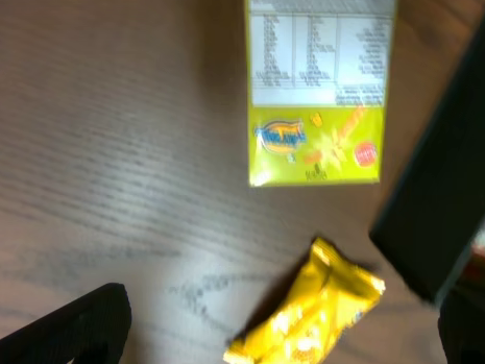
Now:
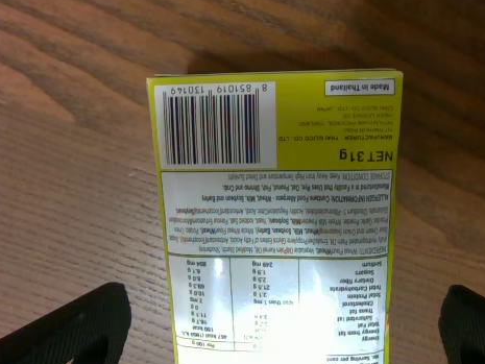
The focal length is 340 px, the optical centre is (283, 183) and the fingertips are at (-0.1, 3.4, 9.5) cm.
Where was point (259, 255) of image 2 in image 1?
[315, 15]
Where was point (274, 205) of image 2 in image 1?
out of view
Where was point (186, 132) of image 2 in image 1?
out of view
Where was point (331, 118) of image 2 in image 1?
out of view
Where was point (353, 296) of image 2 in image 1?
[372, 45]
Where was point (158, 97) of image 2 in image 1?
out of view
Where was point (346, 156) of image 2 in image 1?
out of view
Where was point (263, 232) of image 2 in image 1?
out of view
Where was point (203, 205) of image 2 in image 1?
out of view
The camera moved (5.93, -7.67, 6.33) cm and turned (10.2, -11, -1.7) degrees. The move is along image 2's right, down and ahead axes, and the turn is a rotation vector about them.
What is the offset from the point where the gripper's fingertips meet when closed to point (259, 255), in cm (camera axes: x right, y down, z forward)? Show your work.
In image 1: (315, 15)
Lens distortion: small
Without the rotation = (315, 15) rotated by (-10.2, 11, 1.7) degrees = (382, 82)
Parallax in y = 82 - 255 = -173 px
Pixels from centre = 82 - 183 = -101 px
Depth = (focal length * move down - pixels from centre * move ahead) / parallax = (340 * (-7.67) - (-101) * 6.33) / (-173) = (-2607.8 - (-639.33)) / (-173) = -1968.47 / (-173) = 11.4 cm
Right of the camera = (x - centre x) * depth / focal length = (259 - 283) * 11.4 / 340 = -0.8 cm
Down from the camera = (y - centre y) * depth / focal length = (255 - 183) * 11.4 / 340 = 2.4 cm
Offset = (right, down, depth) - fingertips = (-0.8, 2.4, 11.4) - (-0.1, 3.4, 9.5) = (-0.7, -1.0, 1.9) cm
Would the fingertips close on that exact spot? no
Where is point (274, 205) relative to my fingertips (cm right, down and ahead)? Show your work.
In image 1: out of view, so can't triangulate
Estimated depth ≈ 10.8 cm
Right of the camera = (x - centre x) * depth / focal length = (274 - 283) * 10.8 / 340 = -0.3 cm
Down from the camera = (y - centre y) * depth / focal length = (205 - 183) * 10.8 / 340 = 0.7 cm
Offset = (right, down, depth) - fingertips = (-0.3, 0.7, 10.8) - (-0.1, 3.4, 9.5) = (-0.2, -2.7, 1.3) cm
Would the fingertips close on that exact spot? no
